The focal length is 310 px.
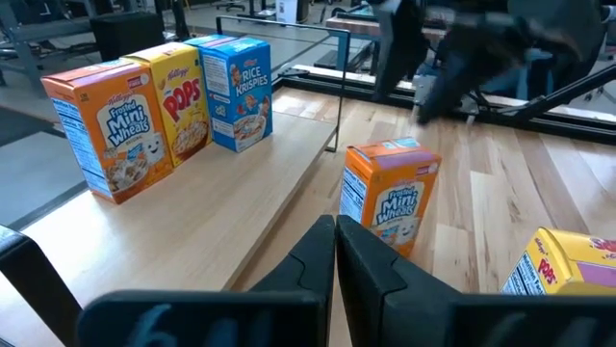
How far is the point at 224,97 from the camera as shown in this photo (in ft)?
1.20

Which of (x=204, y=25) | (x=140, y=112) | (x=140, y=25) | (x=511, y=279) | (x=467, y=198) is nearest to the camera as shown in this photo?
(x=511, y=279)

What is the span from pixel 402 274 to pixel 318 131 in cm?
41.1

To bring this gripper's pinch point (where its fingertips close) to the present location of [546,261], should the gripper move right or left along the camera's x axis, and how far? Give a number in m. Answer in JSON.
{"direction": "right", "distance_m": 0.134}

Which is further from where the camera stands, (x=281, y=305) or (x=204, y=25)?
(x=204, y=25)

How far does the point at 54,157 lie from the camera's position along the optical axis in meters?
1.90

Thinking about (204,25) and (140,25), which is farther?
(204,25)

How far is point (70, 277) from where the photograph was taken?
0.786 ft

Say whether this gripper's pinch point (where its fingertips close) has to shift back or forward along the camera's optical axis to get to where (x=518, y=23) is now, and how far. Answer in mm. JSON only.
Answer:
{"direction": "forward", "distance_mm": 73}

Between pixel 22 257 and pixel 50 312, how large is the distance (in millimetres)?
26

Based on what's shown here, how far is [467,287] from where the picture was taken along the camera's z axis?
30.3cm

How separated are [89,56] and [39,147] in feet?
6.27

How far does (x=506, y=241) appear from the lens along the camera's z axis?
1.174 ft

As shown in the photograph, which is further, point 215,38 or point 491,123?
point 491,123

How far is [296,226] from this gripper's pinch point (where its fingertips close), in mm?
258

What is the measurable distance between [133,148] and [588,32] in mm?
359

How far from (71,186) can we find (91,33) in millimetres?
2581

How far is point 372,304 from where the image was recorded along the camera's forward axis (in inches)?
2.61

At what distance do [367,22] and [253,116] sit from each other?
1.51 metres

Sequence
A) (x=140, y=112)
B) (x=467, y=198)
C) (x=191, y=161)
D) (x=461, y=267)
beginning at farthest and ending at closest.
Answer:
(x=467, y=198)
(x=191, y=161)
(x=461, y=267)
(x=140, y=112)

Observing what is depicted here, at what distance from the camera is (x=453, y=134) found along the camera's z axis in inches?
22.93

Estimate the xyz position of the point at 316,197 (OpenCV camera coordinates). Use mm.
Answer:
(8, 27, 408)

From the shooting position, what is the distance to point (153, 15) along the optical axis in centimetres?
320.6

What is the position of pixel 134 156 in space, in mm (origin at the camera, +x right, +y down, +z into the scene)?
(-175, -20, 308)

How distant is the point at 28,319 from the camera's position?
0.690 ft

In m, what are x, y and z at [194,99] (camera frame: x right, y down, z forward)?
(-0.135, -0.090, 0.364)

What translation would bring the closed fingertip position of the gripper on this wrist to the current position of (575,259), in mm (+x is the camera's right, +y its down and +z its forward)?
(141, 28, 66)
